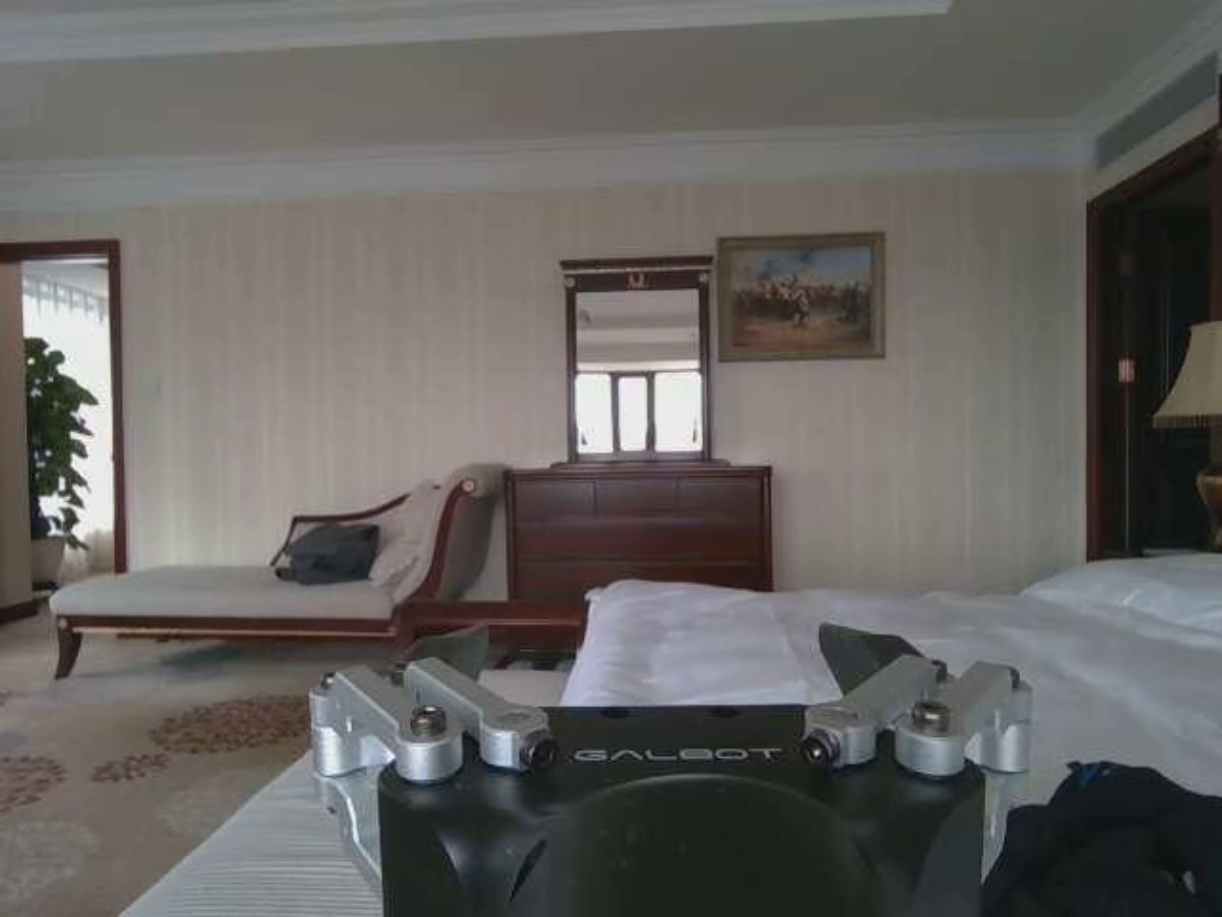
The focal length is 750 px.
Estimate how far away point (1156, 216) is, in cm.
330.9
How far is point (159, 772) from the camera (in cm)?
221.5
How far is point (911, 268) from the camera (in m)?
3.613
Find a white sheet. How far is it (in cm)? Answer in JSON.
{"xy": [1131, 688], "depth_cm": 94.8}
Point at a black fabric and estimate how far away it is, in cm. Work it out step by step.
Position in the image: (333, 553)
Edges: (287, 554), (375, 554)
Span in pixels = 375 - 287 = 88 px
True span ≈ 38.0 cm
Depth = focal length × true span / span in pixels = 750 × 38.0 / 88 = 323.9 cm
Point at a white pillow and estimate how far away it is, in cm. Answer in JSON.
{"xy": [1177, 587], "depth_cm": 143.3}
